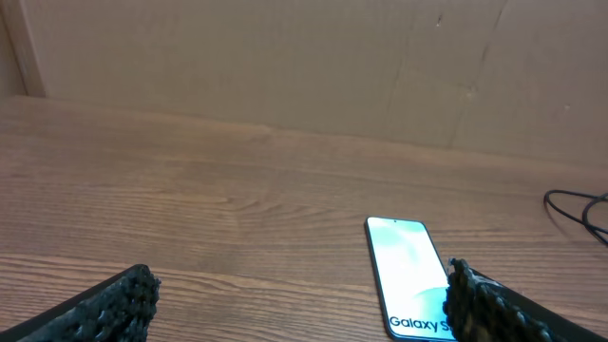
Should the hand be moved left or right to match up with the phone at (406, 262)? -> It's right for the phone at (406, 262).
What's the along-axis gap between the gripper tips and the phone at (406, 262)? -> Estimated 0.182 m.
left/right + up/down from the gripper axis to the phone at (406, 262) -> Go 0.109 m right and 0.160 m down.
